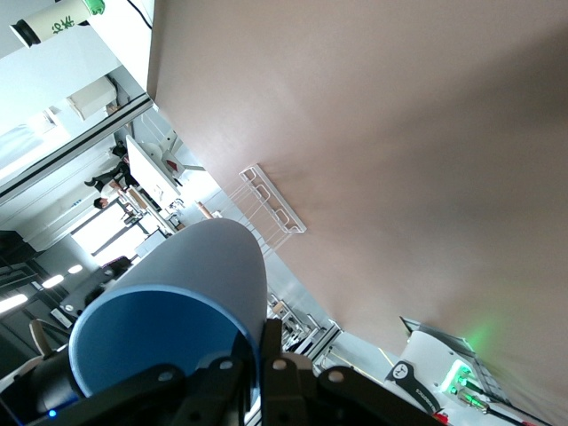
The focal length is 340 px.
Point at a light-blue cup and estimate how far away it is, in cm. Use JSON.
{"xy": [178, 310], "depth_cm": 20.4}
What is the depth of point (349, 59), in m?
0.438
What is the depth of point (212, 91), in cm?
80.0
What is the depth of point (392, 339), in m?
1.065
